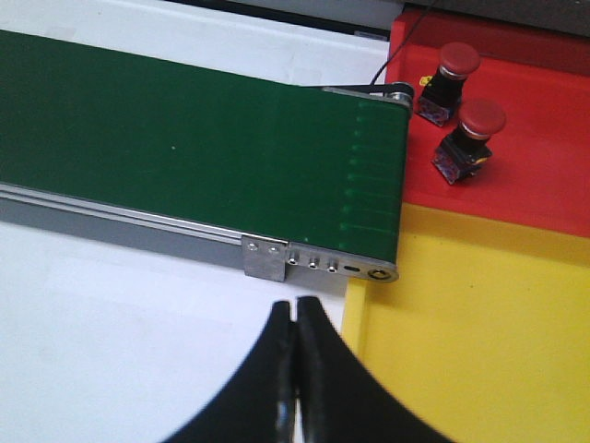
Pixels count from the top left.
### Measured only along the gripper's pointing direction, how far away from the fingertips is the red button at (x=459, y=59)?
335 mm

### which way to nudge the arm for the metal bracket at (x=263, y=253), left or right
Left

### Tell me the sideways distance I'd have to cover to line up with the yellow tray at (x=476, y=341).
140 mm to the right

